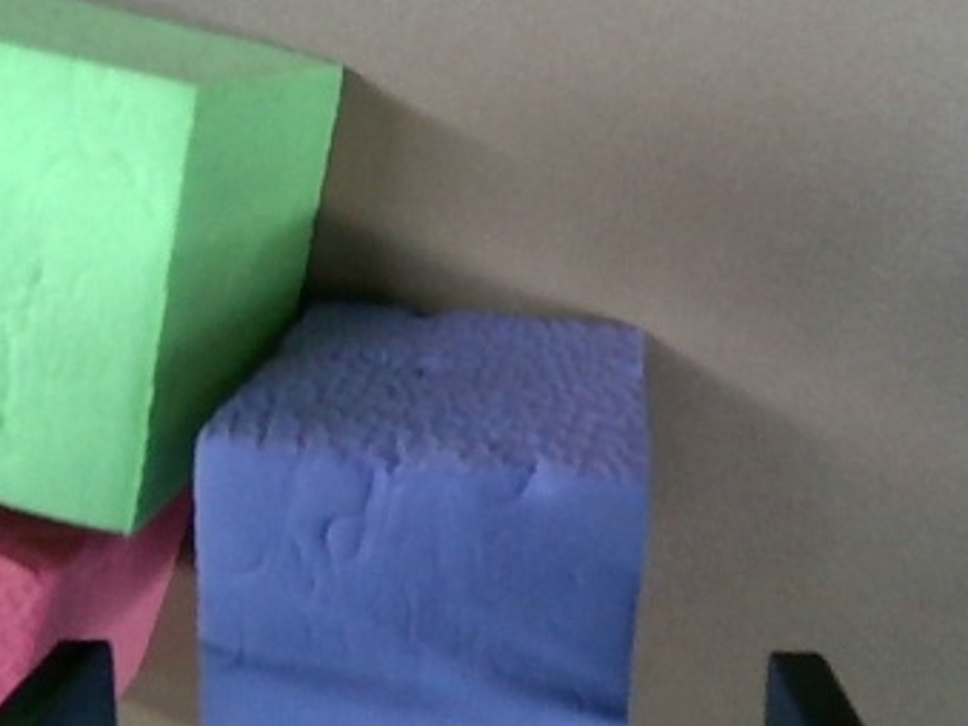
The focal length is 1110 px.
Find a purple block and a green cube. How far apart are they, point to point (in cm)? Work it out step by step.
Purple block: pixel (424, 490), depth ~ 14.1 cm
Green cube: pixel (18, 212), depth ~ 13.5 cm
Difference in the image plane ~ 6.0 cm
Depth difference = 14.1 - 13.5 = 0.6 cm
Straight-line distance = sqrt(difference in the image plane**2 + depth difference**2) = sqrt(6.0**2 + 0.6**2) = 6.0 cm
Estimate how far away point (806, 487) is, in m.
0.198
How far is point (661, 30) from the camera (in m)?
0.179
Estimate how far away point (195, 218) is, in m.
0.139
